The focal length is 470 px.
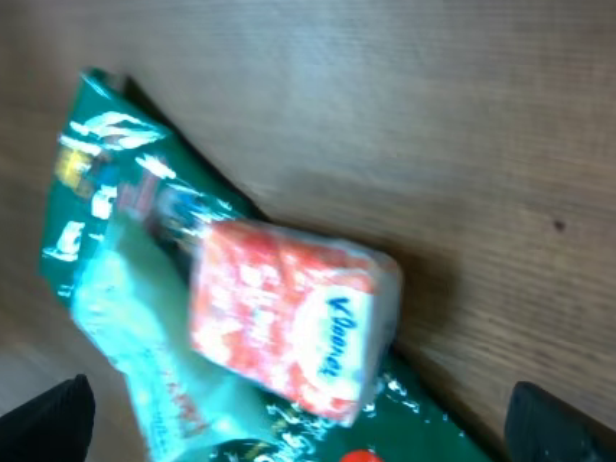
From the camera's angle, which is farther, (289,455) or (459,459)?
(289,455)

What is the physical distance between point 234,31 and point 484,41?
9.7cm

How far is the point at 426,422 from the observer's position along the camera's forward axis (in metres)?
0.174

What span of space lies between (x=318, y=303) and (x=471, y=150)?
0.226 feet

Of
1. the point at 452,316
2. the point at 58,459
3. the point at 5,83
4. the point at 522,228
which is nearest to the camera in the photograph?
the point at 58,459

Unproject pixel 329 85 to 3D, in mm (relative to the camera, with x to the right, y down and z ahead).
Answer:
(8, -52, 169)

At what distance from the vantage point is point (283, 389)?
6.52 inches

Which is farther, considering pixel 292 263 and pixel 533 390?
pixel 292 263

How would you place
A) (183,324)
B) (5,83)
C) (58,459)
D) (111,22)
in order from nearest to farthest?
1. (58,459)
2. (183,324)
3. (111,22)
4. (5,83)

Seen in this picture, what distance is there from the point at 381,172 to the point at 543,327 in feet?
0.241

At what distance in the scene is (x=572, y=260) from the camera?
0.142 m

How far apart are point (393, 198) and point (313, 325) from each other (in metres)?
0.053

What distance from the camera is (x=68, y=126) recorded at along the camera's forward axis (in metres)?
0.231

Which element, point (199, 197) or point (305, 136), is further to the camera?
point (199, 197)

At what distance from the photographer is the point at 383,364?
0.565 ft

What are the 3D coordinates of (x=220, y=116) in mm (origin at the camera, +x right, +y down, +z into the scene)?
(-38, -49, 201)

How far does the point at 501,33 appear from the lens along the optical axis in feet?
0.448

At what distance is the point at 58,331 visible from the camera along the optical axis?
328 mm

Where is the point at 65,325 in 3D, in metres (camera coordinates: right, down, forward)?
(-0.168, 0.065, 0.319)

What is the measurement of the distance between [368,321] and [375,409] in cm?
5.3

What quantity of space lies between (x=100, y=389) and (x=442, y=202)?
0.271 metres

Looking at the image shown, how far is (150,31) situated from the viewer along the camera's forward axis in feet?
0.690

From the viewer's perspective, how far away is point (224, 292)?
175 millimetres
